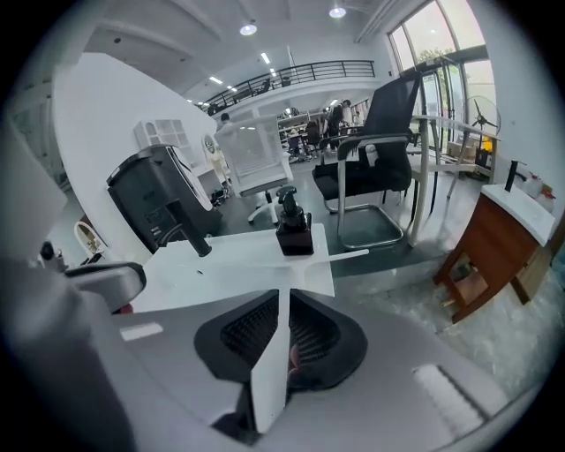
> From this vantage point, how far off is point (305, 264)?
24.8 cm
> Less than 60 cm from the camera: is that where point (285, 225) is?
yes
> I'd like the distance from the camera to point (357, 198).
121.8 cm
> Is point (251, 274) nearer the camera than point (320, 274) is?
no
> From this vantage point, how far off is point (259, 167)?
96.0 cm
> Is the separation between point (299, 105) and the camera under 900 cm?
yes
